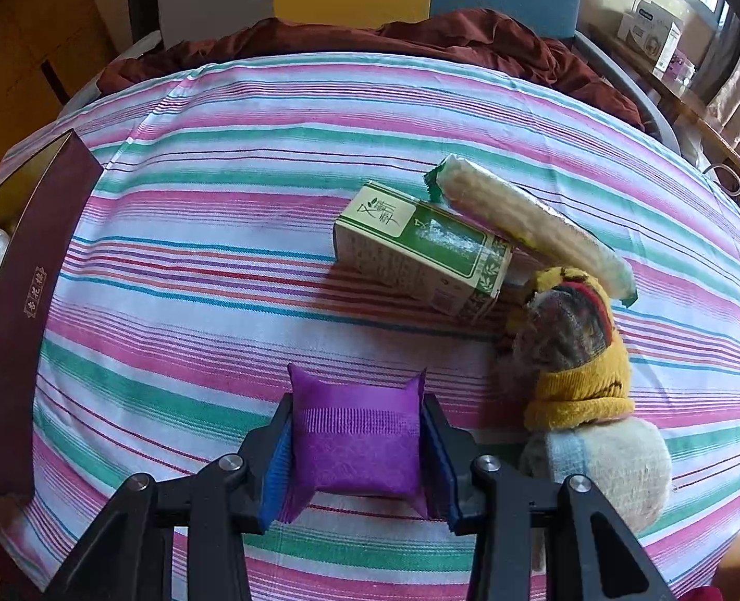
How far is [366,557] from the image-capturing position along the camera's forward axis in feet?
0.309

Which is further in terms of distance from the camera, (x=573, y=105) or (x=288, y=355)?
(x=573, y=105)

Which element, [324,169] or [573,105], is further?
[573,105]

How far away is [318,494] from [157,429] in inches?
3.04

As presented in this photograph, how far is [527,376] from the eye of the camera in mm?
103

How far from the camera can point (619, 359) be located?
0.314 feet

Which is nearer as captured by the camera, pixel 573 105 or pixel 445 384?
pixel 445 384

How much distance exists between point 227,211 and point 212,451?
125 millimetres

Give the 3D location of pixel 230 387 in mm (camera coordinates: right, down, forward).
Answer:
(-59, 36, 122)

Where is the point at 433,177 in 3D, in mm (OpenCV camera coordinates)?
(27, -51, 125)

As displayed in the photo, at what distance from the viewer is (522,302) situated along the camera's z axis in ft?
0.382

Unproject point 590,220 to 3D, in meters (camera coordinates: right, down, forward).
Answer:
(0.146, -0.054, 0.171)

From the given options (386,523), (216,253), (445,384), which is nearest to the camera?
(386,523)

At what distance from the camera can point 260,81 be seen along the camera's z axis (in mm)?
225

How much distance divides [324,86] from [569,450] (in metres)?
0.286

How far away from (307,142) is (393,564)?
0.230 m

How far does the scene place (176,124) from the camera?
0.207 meters

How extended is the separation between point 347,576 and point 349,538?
18 mm

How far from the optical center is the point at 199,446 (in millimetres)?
110

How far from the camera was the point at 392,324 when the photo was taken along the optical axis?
13.7 cm

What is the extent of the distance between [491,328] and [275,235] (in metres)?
0.113

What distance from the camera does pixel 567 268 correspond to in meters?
0.111

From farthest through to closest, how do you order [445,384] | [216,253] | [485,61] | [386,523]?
[485,61] → [216,253] → [445,384] → [386,523]
